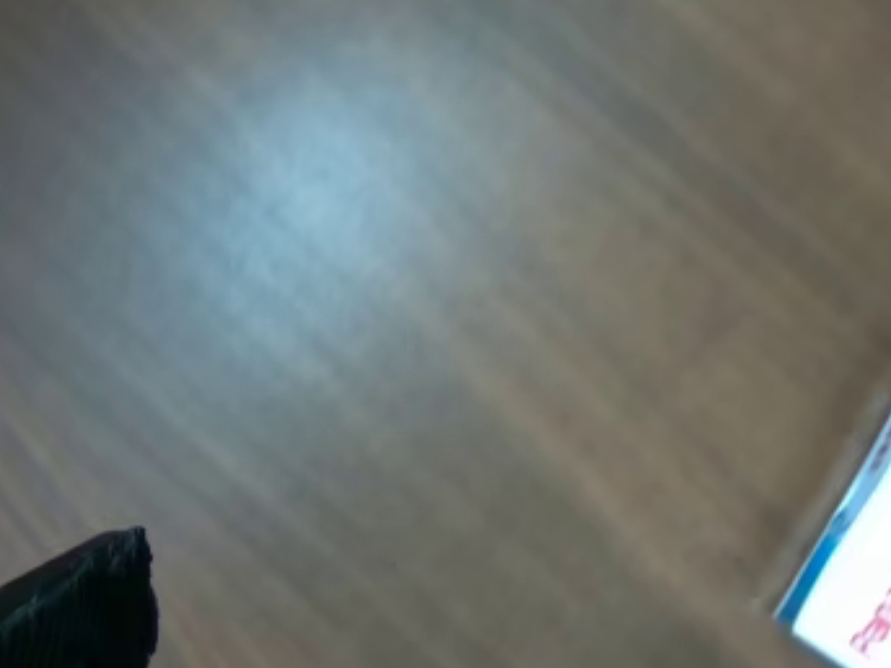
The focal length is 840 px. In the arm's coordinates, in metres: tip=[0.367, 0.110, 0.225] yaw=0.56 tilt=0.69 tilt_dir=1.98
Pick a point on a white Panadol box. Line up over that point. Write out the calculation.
White Panadol box: at (876, 586)
Spot straight below the gripper: (478, 503)
Offset right in the picture ≈ 0.146 m
Offset up in the picture ≈ -0.028 m
Picture right, in the arm's axes = (cos(yaw), sin(yaw)) = (cos(0.56), sin(0.56)) = (0.847, 0.531)
Picture up, in the arm's axes = (-sin(yaw), cos(yaw)) = (-0.531, 0.847)
Move = offset right × picture right + offset up × picture up = 0.146 × (0.847, 0.531) + (-0.028) × (-0.531, 0.847) = (0.139, 0.054) m
New position = tip + move = (0.367, 0.110) + (0.139, 0.054) = (0.506, 0.164) m
Distance to move = √(0.139² + 0.054²) = 0.149 m
Already lined up (within 0.02 m)? 0.149 ≥ 0.02, so no
